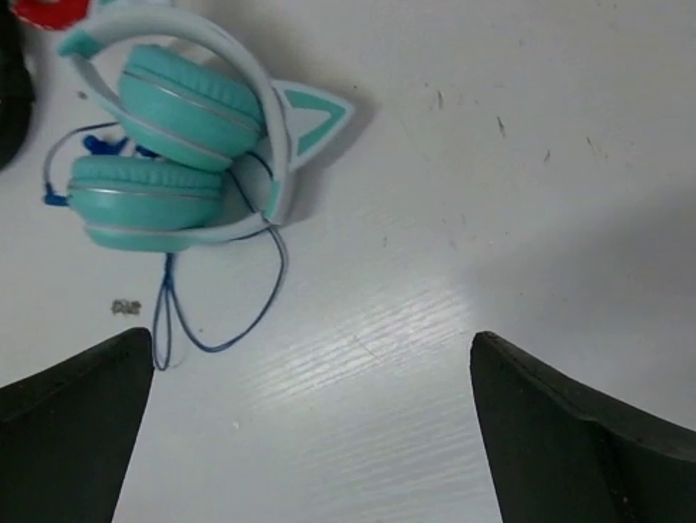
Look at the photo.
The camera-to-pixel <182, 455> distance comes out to 37.8 centimetres.
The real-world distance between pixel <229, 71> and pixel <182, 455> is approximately 25.9 centimetres.
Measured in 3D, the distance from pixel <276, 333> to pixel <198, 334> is 6.2 centimetres.
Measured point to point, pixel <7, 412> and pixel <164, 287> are 30.8 centimetres apart.
